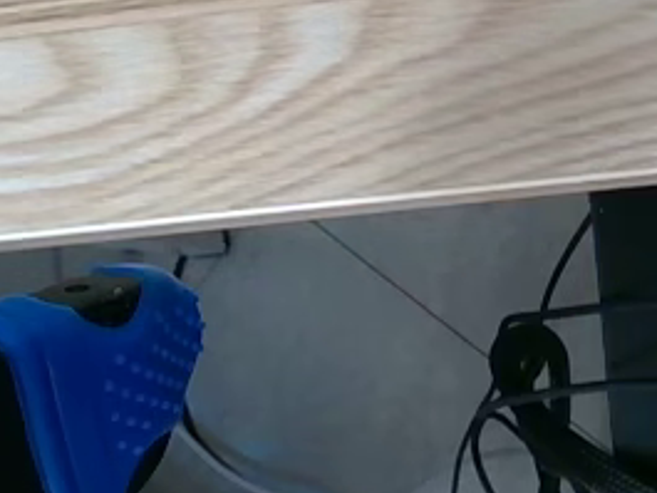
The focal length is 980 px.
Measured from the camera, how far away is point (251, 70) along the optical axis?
0.17 metres

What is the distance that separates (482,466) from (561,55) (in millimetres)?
759

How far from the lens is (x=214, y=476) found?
978 millimetres

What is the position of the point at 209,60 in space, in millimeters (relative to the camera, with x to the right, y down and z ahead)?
(-19, -31, 172)

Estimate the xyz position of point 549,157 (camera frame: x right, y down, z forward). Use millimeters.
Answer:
(36, -15, 156)

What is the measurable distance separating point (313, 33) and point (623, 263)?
0.25m

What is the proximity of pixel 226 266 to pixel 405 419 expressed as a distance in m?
0.23

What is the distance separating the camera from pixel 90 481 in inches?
3.89

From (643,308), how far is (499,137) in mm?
240

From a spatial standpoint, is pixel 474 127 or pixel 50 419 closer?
pixel 50 419

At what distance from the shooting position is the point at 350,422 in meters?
0.94

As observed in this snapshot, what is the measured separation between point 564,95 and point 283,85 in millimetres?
47

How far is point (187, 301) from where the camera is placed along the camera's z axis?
0.11m

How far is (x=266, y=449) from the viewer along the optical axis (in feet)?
3.17

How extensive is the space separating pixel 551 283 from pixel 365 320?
0.18m

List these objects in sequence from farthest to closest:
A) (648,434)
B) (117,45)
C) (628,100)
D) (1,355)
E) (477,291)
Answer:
1. (477,291)
2. (648,434)
3. (117,45)
4. (628,100)
5. (1,355)

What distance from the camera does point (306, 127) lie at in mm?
167

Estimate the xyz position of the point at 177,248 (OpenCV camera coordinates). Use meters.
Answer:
(-0.140, 0.003, 0.970)

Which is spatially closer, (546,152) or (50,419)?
(50,419)

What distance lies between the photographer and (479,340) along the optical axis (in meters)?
0.91

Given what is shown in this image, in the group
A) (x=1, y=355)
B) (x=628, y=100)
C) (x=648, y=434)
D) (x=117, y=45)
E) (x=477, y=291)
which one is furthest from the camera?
(x=477, y=291)

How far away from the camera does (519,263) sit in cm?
90.3
